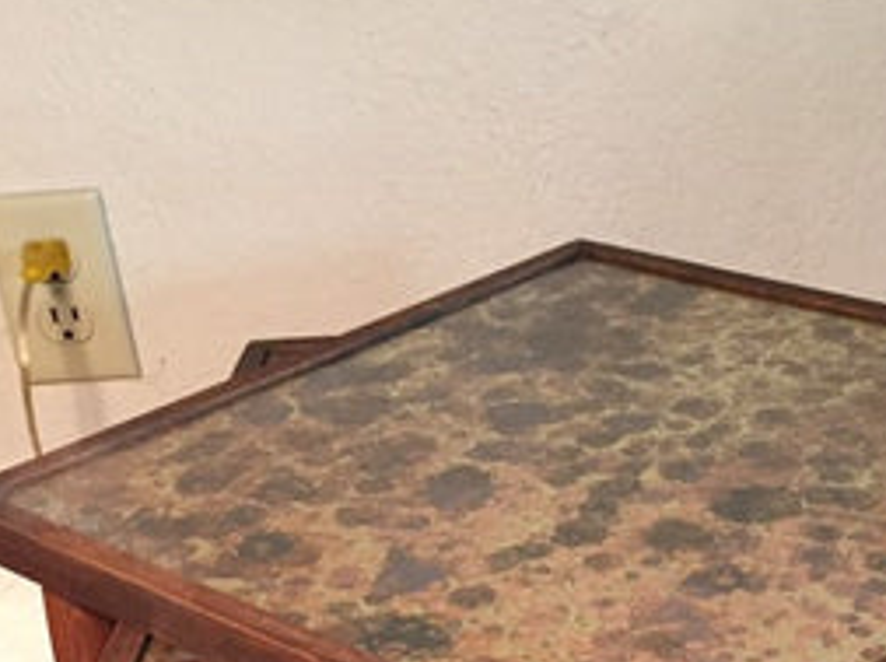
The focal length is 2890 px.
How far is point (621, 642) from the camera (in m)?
1.196
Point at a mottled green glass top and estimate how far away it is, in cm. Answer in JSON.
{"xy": [621, 502], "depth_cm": 130.0}
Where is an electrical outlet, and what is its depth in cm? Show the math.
Position in the image: (61, 285)
Edge pixels: (29, 197), (92, 376)
Size in pixels = sqrt((92 - 29)^2 + (376 - 197)^2) = 190 px
Physical size: about 11.5 cm
Depth = focal length * physical size / size in pixels = 2890 * 11.5 / 190 = 174.9 cm
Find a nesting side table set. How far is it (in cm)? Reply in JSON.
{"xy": [642, 642], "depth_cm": 119.5}
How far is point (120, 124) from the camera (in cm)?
170.4
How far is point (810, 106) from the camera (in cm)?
169.3
